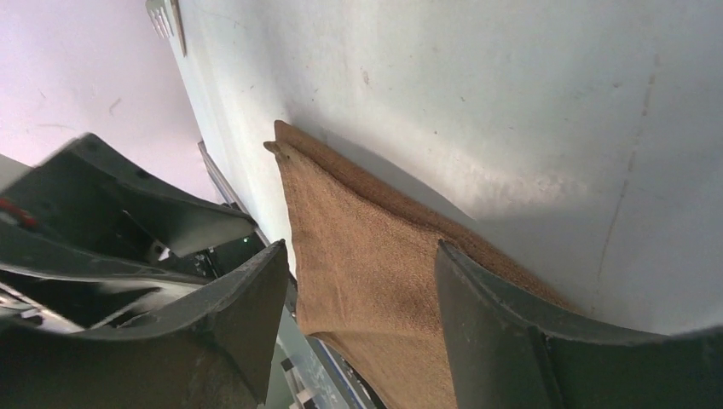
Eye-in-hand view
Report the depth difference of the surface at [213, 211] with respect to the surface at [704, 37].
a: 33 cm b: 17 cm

b

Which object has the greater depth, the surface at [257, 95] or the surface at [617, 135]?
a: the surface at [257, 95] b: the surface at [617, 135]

a

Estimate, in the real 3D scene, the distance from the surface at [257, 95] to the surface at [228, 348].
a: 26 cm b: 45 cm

a

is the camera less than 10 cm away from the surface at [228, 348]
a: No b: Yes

b

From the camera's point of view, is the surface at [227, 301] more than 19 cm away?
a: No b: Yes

a

